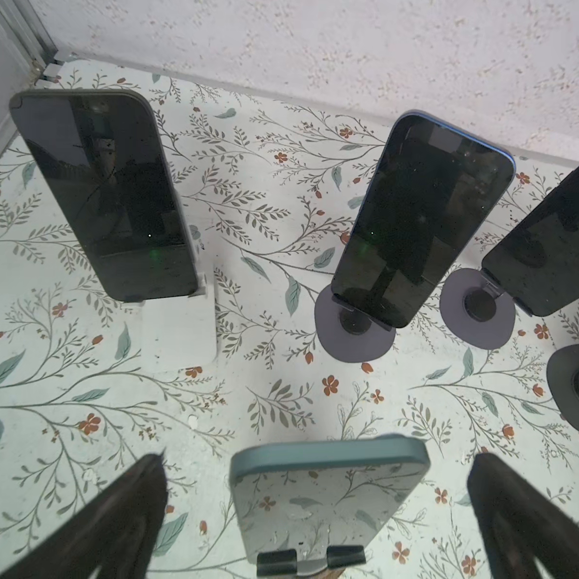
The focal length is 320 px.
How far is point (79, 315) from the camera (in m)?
0.30
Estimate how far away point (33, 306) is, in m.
0.30
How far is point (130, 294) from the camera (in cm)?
26.3
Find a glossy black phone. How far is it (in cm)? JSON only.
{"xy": [90, 135], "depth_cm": 18.7}
